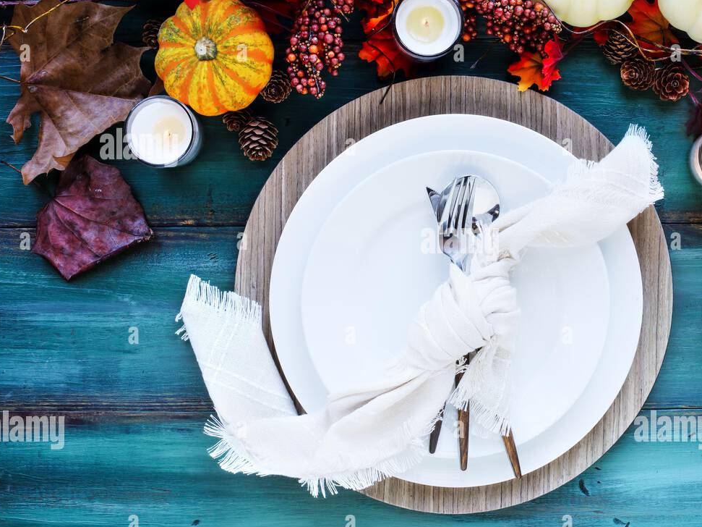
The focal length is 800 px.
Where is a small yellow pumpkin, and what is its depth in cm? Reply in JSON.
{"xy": [215, 55], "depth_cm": 59.9}
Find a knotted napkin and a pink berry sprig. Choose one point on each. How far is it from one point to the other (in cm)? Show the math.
Knotted napkin: pixel (425, 358), depth ≈ 57.5 cm
Pink berry sprig: pixel (319, 35), depth ≈ 60.3 cm
Offset in the image plane ≈ 25.6 cm
Depth offset = 60.3 - 57.5 = 2.8 cm
Total distance = √(offset in the image plane² + depth offset²) = √(25.6² + 2.8²) = 25.8 cm
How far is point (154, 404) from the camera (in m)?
0.66
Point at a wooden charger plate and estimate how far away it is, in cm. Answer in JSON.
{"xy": [521, 114], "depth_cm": 61.2}
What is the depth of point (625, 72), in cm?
64.1
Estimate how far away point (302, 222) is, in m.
0.59
